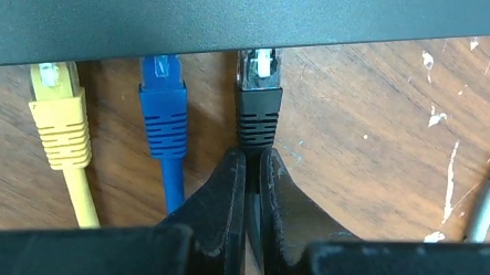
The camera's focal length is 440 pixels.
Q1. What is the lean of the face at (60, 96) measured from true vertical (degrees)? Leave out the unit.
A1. 89

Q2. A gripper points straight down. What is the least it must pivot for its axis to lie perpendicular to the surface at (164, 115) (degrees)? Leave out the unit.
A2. 8

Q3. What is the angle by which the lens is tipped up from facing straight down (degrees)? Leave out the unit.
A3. 27

